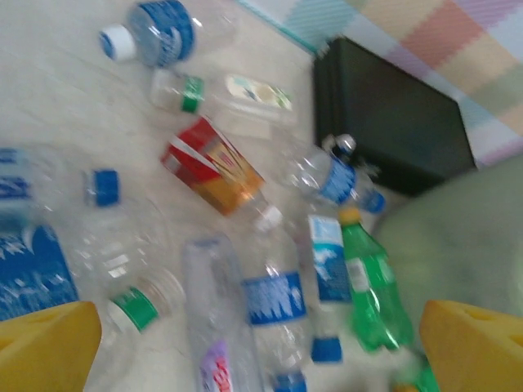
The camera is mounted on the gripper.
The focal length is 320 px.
Operator: How wide does the hand have to open to take the blue cap seen at (x=325, y=347) in inches? Tell me briefly.
Robot: 1.1 inches, roughly.
